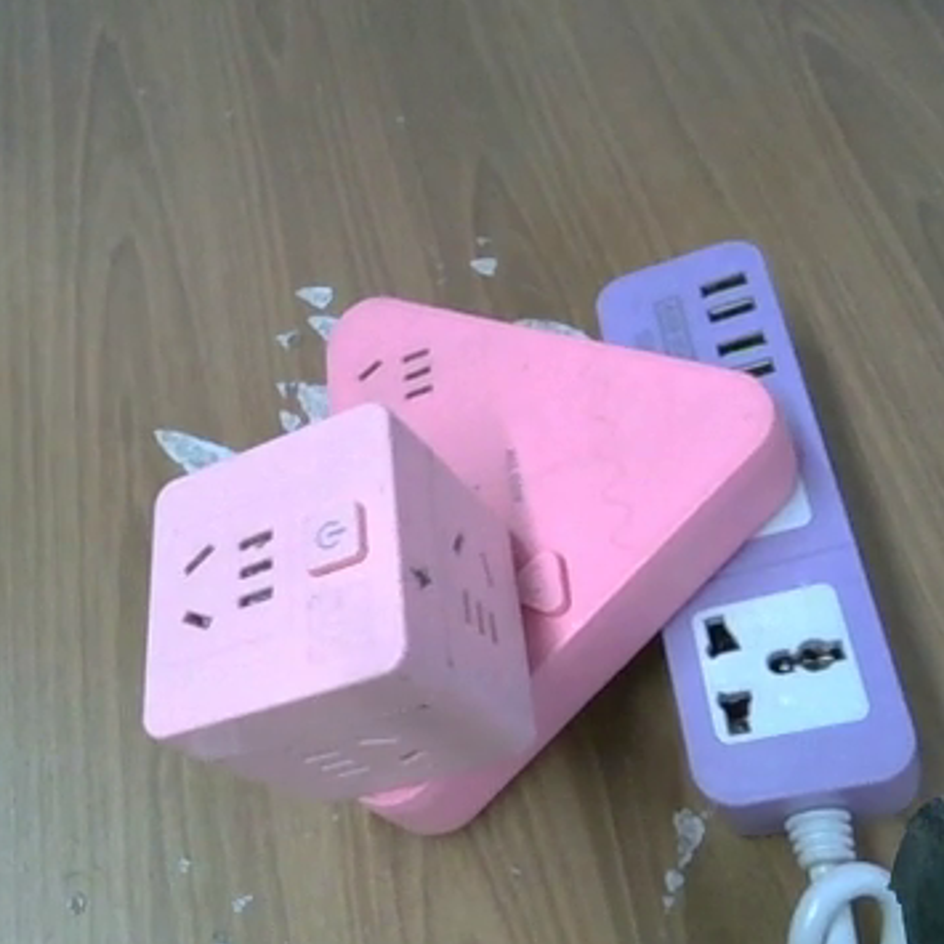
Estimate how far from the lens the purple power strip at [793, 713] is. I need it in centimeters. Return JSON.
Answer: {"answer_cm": 23.5}
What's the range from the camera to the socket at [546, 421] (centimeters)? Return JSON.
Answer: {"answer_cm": 26.1}
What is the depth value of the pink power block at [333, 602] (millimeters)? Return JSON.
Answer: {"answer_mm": 190}
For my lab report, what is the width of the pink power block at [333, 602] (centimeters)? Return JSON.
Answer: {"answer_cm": 7.9}
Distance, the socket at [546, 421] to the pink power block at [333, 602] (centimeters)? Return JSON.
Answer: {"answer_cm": 9.5}
